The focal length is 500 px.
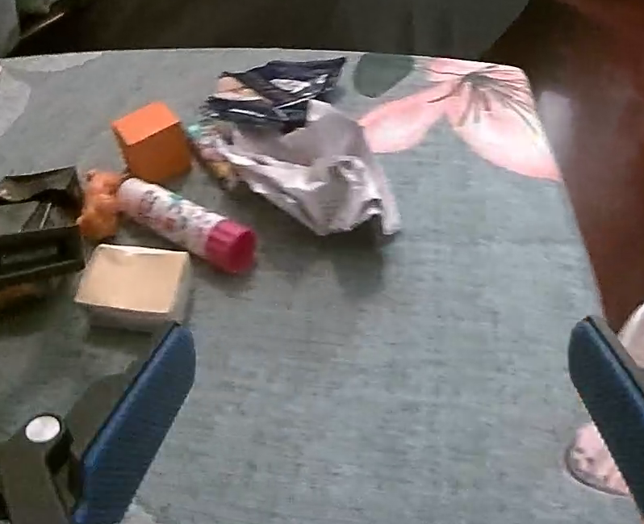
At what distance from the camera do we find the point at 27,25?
2.290 ft

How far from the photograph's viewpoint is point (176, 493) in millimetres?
171

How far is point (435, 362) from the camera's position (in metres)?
0.20

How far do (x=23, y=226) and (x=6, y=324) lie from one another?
0.06 meters

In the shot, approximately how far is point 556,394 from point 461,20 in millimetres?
859

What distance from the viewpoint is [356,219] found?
220mm

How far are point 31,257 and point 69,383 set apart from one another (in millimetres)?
60

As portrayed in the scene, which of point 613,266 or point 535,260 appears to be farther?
point 613,266

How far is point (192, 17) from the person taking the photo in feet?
2.08

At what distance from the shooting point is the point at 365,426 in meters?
0.19

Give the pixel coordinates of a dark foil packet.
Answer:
(278, 90)

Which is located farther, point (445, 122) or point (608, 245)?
point (608, 245)

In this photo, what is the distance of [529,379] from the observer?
192 millimetres

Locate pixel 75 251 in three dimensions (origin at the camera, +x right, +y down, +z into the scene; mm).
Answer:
(-104, -1, 191)

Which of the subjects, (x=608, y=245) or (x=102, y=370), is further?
(x=608, y=245)

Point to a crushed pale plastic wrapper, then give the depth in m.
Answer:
[318, 174], 0.234 m

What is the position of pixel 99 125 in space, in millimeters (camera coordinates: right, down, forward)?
(-170, -95, 337)

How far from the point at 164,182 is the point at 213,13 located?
17.07 inches

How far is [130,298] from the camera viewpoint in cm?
21.1
